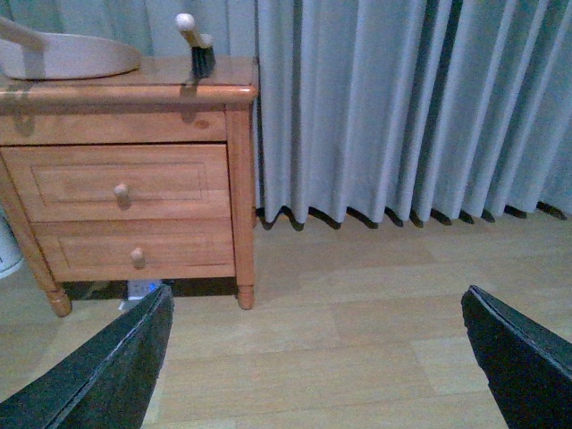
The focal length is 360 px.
What's the camera's distance to the wooden floor at pixel (357, 340)? Roughly is fine. 80 cm
need distance the wooden floor at pixel (357, 340) to pixel (12, 191)
Roughly is fine. 75 cm
depth from camera for pixel (12, 191)
Roughly is fine. 64 cm
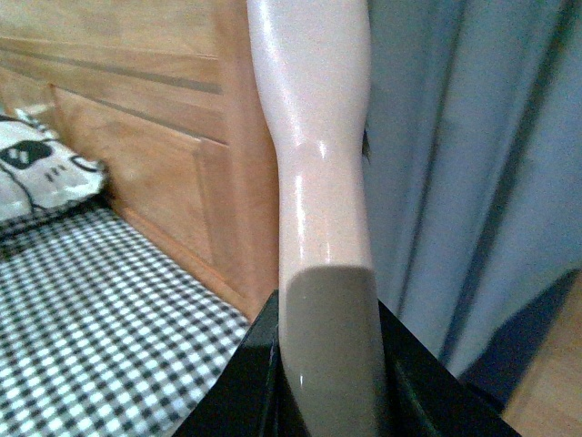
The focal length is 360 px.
What's the camera's distance to the pale handle at pixel (313, 137)? Roughly is fine. 9 cm
need distance the pale handle at pixel (313, 137) to pixel (326, 360)
Roughly is fine. 5 cm
depth from camera for pixel (369, 310)
Roughly is fine. 8 cm
